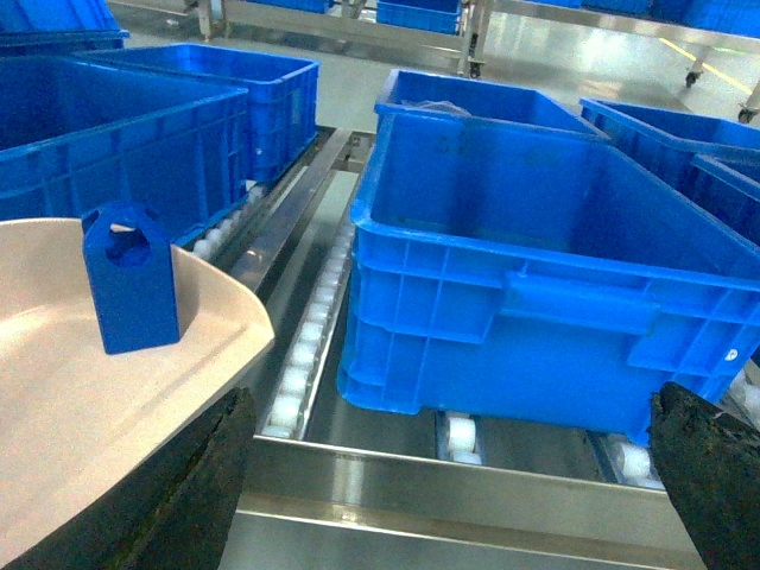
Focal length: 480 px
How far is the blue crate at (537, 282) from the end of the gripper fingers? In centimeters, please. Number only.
23.3
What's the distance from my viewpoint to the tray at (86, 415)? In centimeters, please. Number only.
26.4
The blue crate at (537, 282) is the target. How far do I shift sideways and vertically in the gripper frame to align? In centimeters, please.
8.7 to the right, 8.0 down
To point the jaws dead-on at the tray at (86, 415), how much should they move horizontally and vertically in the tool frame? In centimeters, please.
17.9 to the left, 12.1 down
